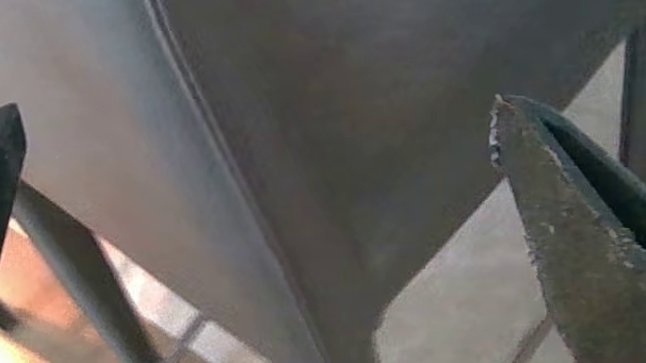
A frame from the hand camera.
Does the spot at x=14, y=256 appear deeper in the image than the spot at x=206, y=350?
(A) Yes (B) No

A

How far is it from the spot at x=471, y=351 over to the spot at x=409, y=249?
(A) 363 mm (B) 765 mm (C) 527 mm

C

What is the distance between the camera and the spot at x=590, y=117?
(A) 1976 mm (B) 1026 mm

B

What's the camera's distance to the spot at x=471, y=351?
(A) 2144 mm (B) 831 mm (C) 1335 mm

B

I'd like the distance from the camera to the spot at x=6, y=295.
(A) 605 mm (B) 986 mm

B

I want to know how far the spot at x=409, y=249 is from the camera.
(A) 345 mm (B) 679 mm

A

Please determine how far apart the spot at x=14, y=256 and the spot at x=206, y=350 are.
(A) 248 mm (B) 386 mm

B

